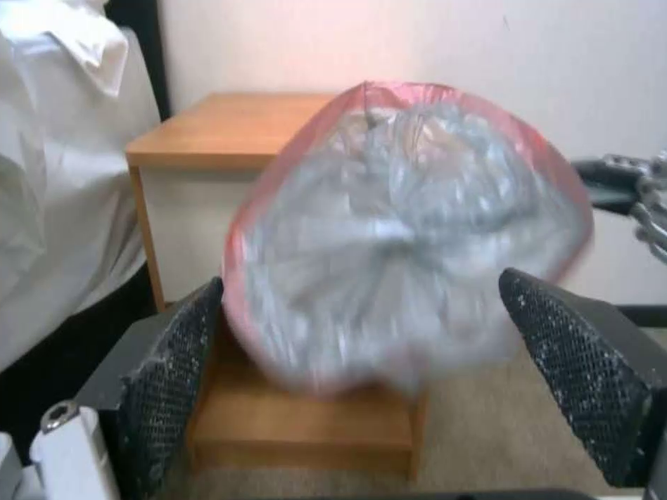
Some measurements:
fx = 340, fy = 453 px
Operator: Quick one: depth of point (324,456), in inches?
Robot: 24.0 inches
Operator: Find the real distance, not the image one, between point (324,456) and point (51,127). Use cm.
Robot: 53.9 centimeters
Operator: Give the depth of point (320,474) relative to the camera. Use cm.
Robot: 61.4 centimeters
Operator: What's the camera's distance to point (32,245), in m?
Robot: 0.297 meters
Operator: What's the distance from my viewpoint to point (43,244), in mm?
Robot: 308 millimeters
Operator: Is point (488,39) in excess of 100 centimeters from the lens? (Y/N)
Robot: N
